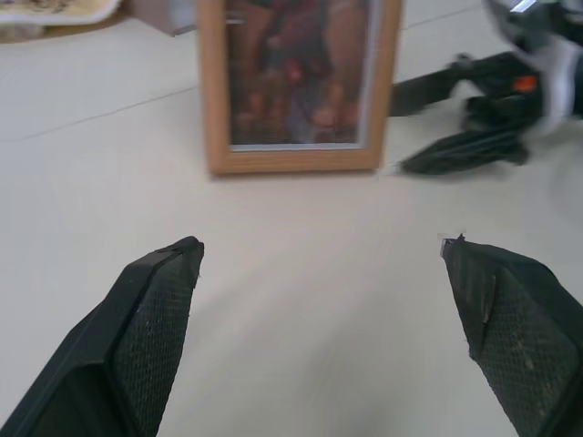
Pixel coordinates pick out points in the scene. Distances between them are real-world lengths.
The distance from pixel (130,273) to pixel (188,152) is 19.1 centimeters.
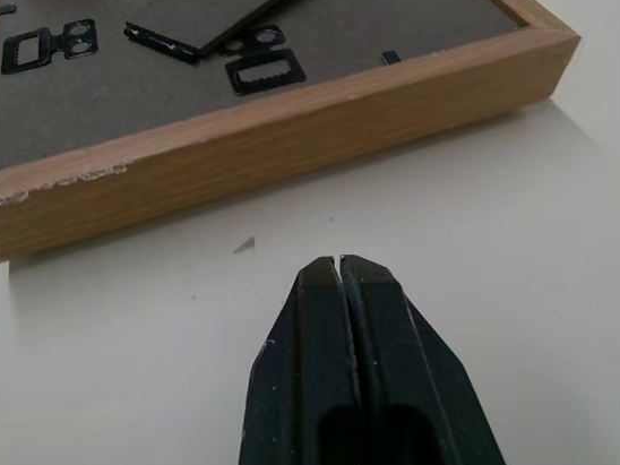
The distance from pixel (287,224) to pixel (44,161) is 6.3 centimeters.
